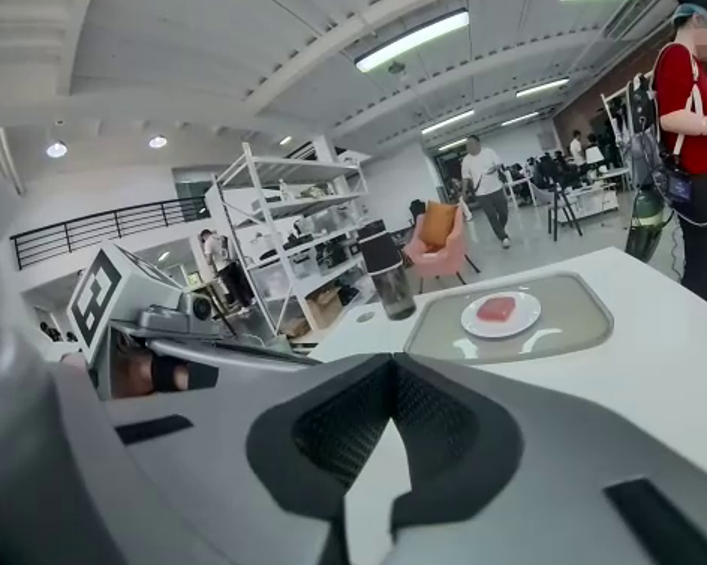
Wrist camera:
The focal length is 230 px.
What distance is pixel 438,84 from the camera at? 2.55 metres
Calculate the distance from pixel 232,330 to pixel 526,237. 4.22 metres
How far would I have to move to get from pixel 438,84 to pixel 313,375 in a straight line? 4.17 metres
